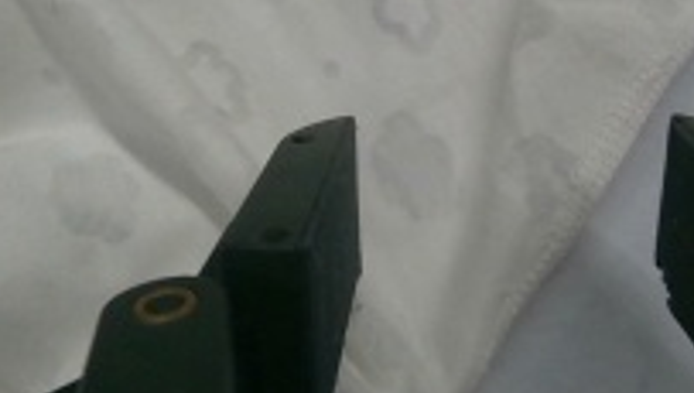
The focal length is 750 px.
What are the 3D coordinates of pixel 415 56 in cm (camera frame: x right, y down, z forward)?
(1.4, -2.8, 14.9)

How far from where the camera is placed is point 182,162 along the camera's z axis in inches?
4.86

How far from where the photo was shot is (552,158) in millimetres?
135

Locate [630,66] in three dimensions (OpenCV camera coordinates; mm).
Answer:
(56, -25, 139)

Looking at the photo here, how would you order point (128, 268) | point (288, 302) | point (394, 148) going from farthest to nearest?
point (394, 148) > point (128, 268) > point (288, 302)

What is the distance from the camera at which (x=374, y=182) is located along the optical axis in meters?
0.140

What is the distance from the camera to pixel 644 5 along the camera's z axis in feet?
0.470

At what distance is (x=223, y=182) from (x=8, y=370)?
3.8 cm

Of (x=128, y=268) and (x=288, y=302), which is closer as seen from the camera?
(x=288, y=302)

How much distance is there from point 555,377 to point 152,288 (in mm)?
74

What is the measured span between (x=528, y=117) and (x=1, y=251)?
0.299 feet

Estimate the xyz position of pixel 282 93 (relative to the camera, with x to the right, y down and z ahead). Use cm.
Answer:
(-1.3, -2.1, 15.0)

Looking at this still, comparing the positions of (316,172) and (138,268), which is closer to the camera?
(316,172)

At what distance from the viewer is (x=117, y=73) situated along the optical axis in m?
0.141

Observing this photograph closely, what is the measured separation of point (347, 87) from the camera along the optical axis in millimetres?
149

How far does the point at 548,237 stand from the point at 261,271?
73 mm

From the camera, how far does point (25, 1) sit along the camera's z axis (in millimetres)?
145

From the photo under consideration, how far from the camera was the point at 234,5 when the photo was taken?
0.161 m

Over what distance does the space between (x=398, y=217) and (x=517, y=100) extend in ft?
0.107

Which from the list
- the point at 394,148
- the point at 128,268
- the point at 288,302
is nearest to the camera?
the point at 288,302

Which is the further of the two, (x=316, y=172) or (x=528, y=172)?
(x=528, y=172)

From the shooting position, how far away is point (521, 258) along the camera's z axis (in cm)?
12.9

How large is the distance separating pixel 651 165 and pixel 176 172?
3.28 inches
